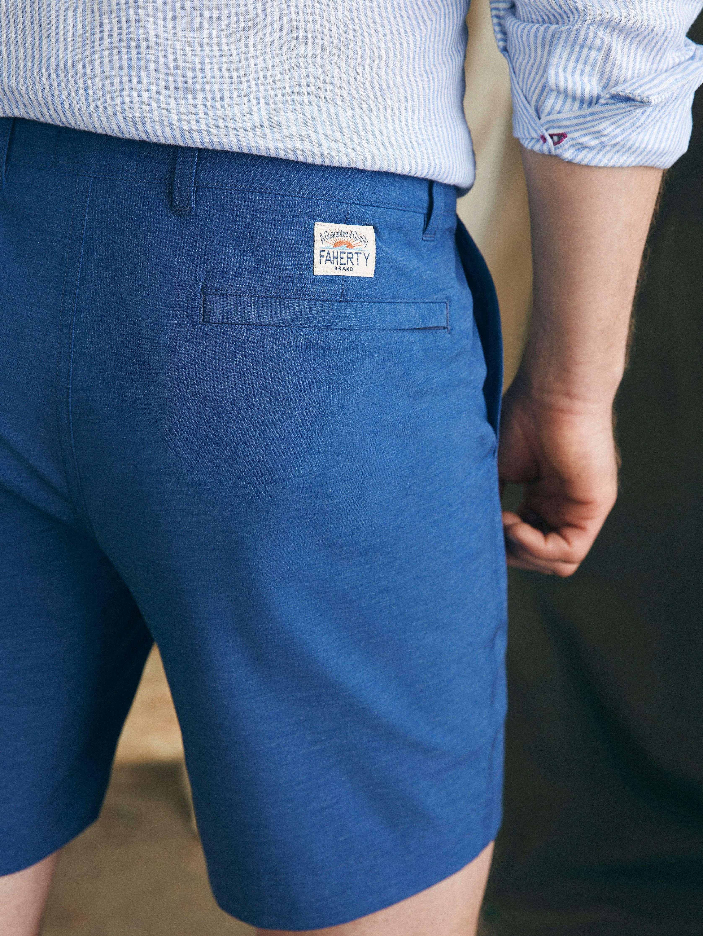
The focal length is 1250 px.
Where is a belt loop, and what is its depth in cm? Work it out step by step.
Location: (184, 181)
Endpoints: (183, 213), (186, 147)
Apparent size = √((186 - 183)² + (213 - 147)²) = 66 px
Physical size ≈ 3.8 cm
Distance from the camera = focal length × physical size / apparent size = 1250 × 3.8 / 66 = 72.0 cm
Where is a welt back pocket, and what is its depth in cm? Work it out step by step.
Location: (322, 312)
Endpoints: (200, 308), (448, 317)
Apparent size = √((448 - 200)² + (317 - 308)²) = 248 px
Physical size ≈ 14.4 cm
Distance from the camera = focal length × physical size / apparent size = 1250 × 14.4 / 248 = 72.6 cm
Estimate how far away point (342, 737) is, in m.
0.79
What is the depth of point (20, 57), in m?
0.71
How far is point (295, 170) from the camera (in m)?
0.73
